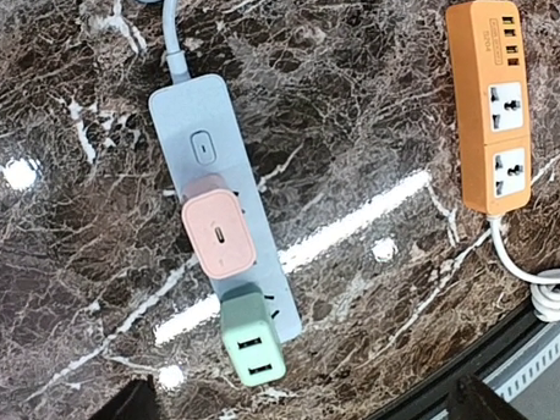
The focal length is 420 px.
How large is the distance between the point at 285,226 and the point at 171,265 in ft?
0.259

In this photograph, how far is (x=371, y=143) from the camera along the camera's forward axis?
0.914 feet

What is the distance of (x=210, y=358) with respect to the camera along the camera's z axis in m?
0.288

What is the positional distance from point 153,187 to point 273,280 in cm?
9.3

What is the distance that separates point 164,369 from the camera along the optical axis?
282 mm

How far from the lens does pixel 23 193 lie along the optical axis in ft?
0.754

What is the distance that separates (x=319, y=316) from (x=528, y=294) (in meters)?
0.224

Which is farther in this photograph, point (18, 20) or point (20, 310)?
point (20, 310)

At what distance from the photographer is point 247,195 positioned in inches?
9.35

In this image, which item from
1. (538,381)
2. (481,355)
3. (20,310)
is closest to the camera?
(20,310)

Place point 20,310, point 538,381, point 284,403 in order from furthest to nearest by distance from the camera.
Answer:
point 538,381 > point 284,403 > point 20,310

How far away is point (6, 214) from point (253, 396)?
8.69 inches

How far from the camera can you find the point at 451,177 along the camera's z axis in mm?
302

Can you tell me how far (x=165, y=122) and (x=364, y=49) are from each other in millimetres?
140

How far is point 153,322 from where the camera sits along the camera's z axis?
271 mm

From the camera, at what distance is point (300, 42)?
250mm

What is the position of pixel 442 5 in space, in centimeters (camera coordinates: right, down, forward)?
(11.8, -14.9, 26.7)

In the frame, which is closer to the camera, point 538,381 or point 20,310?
point 20,310

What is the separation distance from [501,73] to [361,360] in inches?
9.66

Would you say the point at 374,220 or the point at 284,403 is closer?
the point at 374,220

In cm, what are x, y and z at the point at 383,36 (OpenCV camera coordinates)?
(7.0, -11.8, 26.2)

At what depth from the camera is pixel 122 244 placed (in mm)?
254

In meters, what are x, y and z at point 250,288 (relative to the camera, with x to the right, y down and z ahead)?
(-0.018, 0.048, 0.251)
